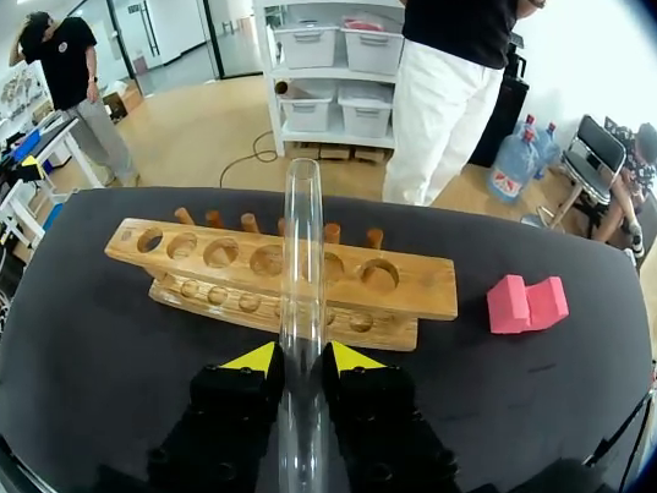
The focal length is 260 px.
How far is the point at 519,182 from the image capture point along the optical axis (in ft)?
3.964

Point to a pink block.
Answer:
(521,302)

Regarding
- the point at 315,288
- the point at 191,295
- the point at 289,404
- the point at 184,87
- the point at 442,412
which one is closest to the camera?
the point at 289,404

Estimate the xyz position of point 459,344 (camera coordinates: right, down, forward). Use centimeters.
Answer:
(11.4, 8.3, 19.1)

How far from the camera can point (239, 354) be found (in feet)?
0.611

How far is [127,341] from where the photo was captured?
7.11 inches

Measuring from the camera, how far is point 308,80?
1.372 metres

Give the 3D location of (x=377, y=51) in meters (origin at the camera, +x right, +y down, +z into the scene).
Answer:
(0.242, -0.895, 0.929)

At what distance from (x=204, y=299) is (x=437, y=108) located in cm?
66.7

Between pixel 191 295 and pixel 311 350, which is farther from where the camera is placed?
pixel 191 295

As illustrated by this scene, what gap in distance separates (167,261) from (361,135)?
4.769 ft

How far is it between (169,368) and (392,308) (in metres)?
0.189

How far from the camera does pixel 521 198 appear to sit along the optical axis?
1392mm

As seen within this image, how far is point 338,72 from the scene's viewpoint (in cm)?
106.6

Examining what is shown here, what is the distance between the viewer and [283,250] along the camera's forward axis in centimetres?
13.2

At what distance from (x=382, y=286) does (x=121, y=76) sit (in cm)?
472.7

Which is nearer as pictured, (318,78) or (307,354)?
(307,354)

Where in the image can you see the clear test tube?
(302, 333)

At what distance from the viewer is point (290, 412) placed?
0.092m
